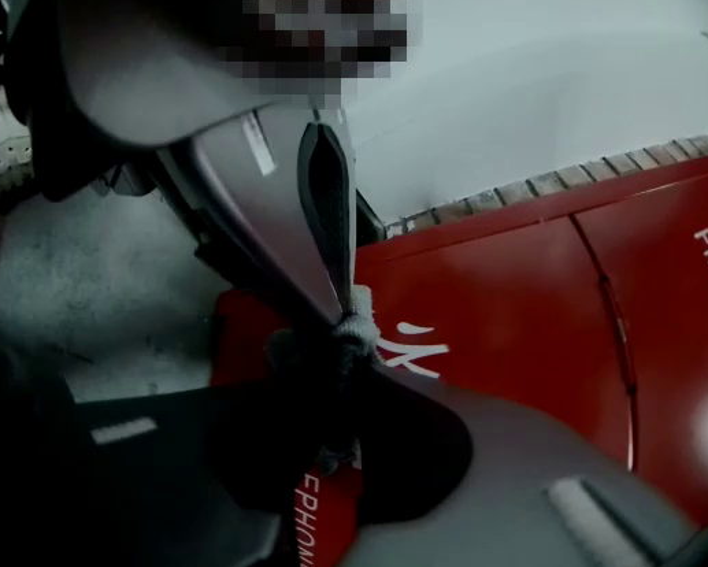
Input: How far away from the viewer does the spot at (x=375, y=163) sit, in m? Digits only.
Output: 0.296
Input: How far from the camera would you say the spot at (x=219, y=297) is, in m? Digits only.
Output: 0.244
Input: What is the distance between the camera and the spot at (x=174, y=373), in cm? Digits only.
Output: 18.2
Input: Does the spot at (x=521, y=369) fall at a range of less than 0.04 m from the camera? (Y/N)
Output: N
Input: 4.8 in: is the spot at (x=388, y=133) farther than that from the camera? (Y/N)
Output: Y
